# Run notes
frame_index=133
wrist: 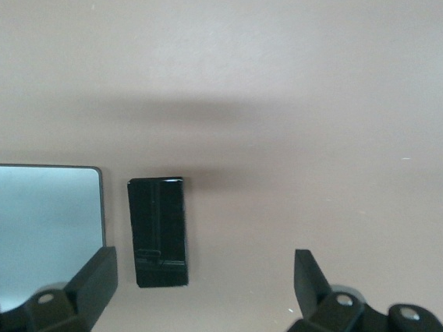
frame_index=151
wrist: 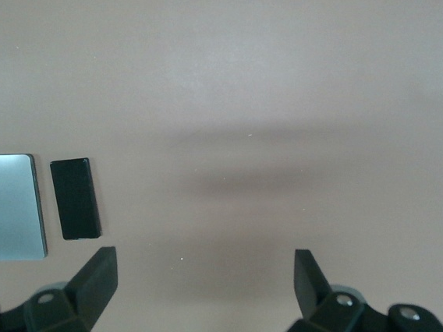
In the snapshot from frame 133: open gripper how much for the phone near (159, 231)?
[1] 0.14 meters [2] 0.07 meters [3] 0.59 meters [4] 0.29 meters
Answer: [2]
